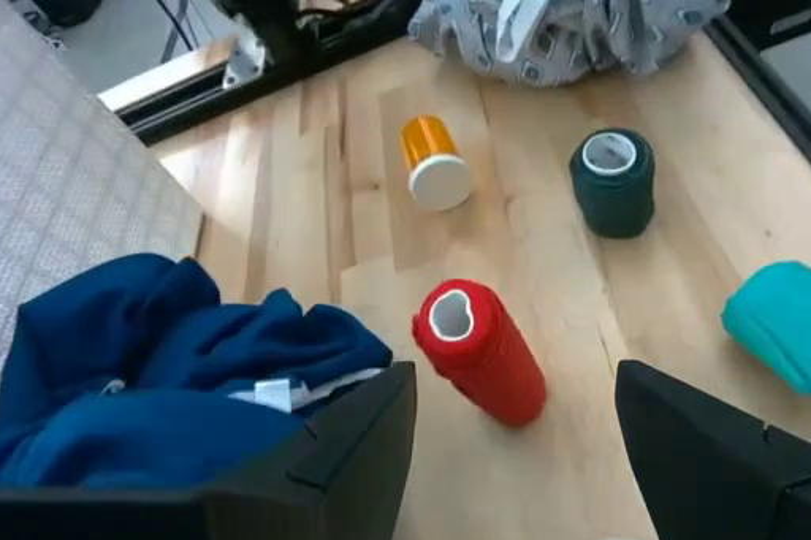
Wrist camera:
Q1. If crop_x is updated from the red roll at (x=466, y=334)'s center x to the teal tape roll at (x=612, y=167)'s center x, does the crop move toward the left or right?
A1. right

Q2. Suppose the red roll at (x=466, y=334) leans over sideways onto the teal tape roll at (x=612, y=167). Which side of the red roll at (x=466, y=334) should be propped, left or right, camera's view?
A2. right

Q3. Does dragging the blue garment at (x=132, y=325) leftward take it away from the middle of the image?
A3. yes

